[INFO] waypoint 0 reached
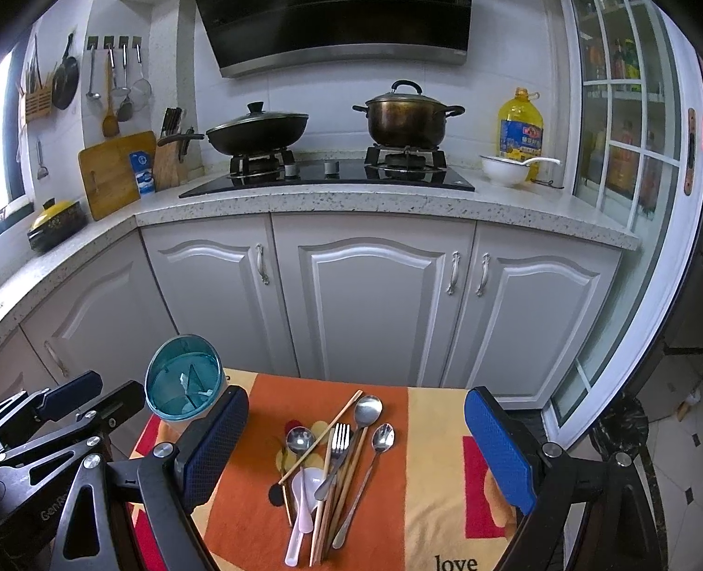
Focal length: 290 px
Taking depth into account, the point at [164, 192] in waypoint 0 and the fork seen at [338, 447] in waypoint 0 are 101 centimeters apart.
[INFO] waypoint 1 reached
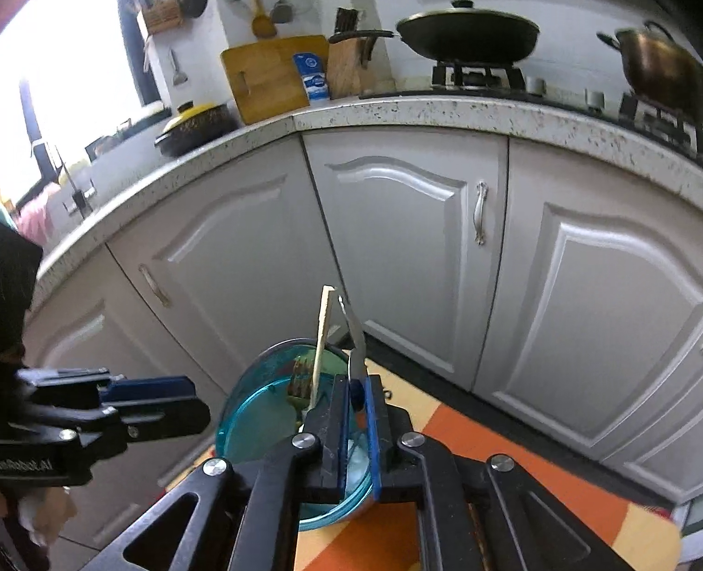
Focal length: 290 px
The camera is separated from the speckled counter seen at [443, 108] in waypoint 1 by 32 centimeters.
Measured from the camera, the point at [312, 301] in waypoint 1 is 81 centimeters away.
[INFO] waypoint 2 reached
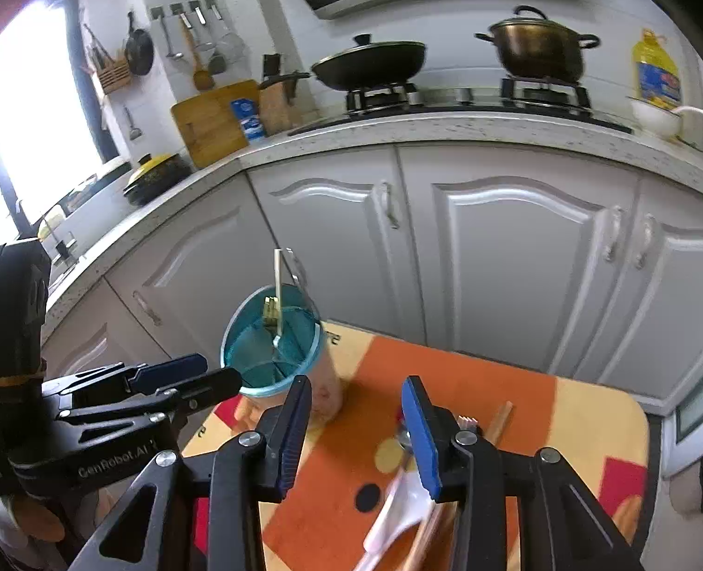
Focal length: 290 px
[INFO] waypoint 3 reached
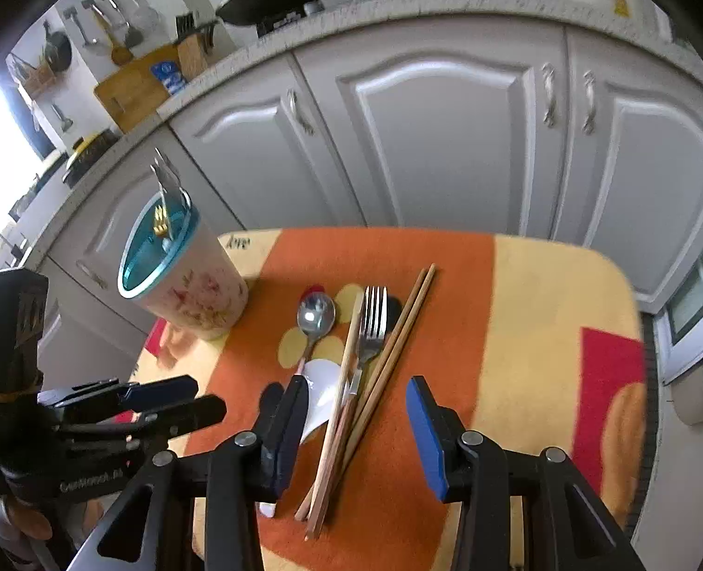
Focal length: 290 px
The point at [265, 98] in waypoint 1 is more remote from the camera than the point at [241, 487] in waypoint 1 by 66 centimeters.
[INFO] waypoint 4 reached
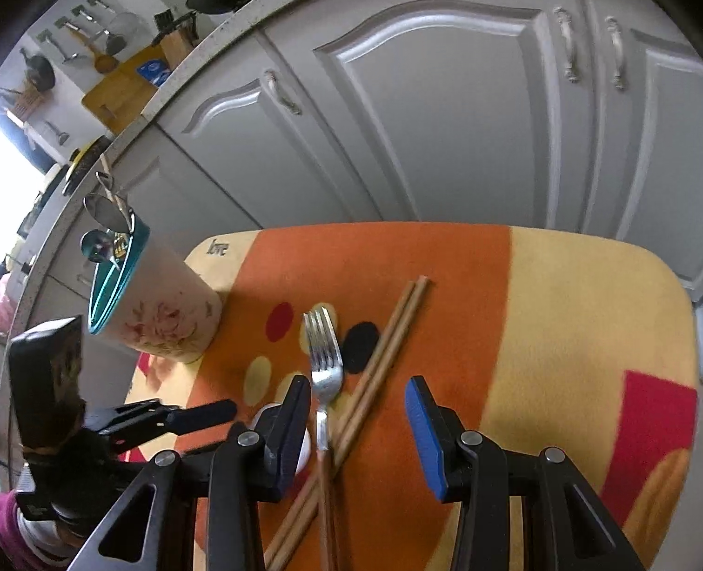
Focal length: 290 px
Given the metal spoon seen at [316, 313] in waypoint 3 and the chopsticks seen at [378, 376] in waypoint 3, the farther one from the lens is the metal spoon.
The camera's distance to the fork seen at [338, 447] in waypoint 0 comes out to 35 centimeters.
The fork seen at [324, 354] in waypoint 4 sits 19 centimeters from the camera.
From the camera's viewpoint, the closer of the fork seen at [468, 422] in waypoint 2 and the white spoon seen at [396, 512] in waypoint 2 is the white spoon.
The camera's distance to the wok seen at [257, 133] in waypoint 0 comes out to 68 centimeters.
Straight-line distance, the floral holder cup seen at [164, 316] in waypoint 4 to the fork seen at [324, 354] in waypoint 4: 15 centimeters.
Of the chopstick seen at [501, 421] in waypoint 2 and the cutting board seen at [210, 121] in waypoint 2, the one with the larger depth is the cutting board.
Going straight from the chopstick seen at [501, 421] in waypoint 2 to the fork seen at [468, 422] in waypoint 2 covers 4 centimeters.
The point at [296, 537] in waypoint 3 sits 15 centimeters from the camera.
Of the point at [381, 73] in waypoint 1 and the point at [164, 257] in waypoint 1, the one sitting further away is the point at [381, 73] in waypoint 1.
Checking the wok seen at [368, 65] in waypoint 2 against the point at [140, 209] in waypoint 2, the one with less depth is the wok seen at [368, 65] in waypoint 2.
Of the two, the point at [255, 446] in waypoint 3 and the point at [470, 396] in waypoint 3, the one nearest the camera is the point at [255, 446] in waypoint 3.
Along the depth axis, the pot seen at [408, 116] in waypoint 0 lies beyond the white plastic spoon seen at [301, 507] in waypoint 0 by 37 centimeters.
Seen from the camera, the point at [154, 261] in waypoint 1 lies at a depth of 45 centimeters.
